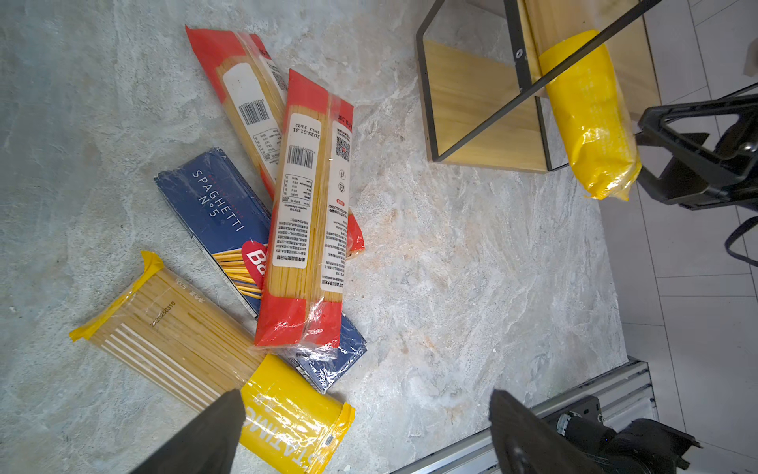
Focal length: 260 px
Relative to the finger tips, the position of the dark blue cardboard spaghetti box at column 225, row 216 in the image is higher.
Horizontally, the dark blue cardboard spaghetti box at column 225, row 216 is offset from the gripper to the left.
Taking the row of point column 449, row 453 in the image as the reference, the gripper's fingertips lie above it.
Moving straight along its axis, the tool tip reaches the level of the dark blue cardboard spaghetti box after 193 mm.
